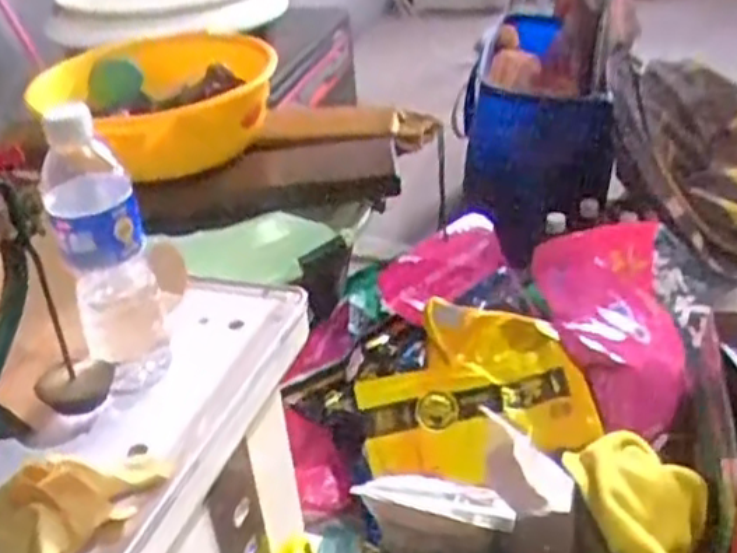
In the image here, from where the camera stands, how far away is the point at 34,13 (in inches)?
53.78

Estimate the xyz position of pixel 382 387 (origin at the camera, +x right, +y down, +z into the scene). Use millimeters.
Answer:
(17, 134, 1048)

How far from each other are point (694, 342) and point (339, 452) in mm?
514

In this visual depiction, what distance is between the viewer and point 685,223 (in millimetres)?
1262

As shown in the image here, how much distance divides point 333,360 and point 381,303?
147 mm

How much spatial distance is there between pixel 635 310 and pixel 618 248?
8.7 cm

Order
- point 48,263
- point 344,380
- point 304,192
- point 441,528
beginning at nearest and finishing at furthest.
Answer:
point 48,263 < point 441,528 < point 304,192 < point 344,380

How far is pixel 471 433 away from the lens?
1034mm

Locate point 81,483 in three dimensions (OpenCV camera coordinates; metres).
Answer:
(-0.179, 0.129, 0.541)

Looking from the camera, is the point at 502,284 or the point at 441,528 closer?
the point at 441,528

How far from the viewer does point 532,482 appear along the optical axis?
0.877 meters

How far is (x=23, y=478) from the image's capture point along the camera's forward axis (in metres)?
0.527

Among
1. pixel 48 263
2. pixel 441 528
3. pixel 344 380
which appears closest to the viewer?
pixel 48 263

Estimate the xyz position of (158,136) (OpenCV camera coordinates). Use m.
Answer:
(-0.236, -0.157, 0.972)

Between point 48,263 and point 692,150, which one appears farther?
point 692,150

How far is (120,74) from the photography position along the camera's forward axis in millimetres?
1107

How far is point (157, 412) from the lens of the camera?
767 millimetres

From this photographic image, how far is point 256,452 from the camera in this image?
892 mm

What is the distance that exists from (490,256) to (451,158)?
25.39 inches

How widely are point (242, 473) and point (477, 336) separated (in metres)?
0.421

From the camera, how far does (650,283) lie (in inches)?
46.51

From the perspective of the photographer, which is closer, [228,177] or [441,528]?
[441,528]

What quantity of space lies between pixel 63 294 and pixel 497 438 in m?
0.495
